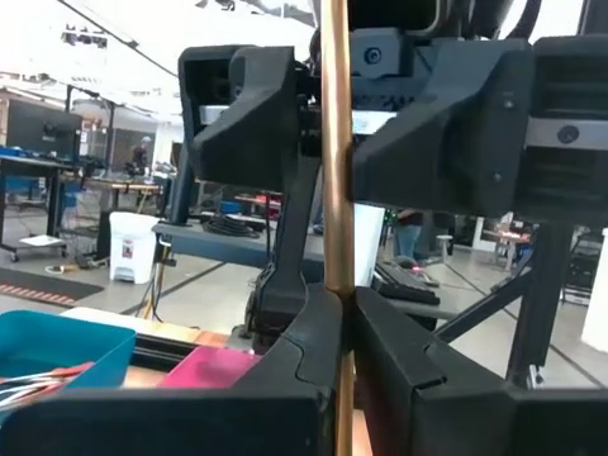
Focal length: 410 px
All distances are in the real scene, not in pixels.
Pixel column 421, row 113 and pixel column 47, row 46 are 20.6 feet apart.
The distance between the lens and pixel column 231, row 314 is 10.8 feet.
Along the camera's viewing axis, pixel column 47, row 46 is 16.6 feet out.
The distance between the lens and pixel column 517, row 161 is 0.4 feet.
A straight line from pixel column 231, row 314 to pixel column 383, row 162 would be 10.9 feet long.
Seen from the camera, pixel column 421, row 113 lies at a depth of 0.4 feet.
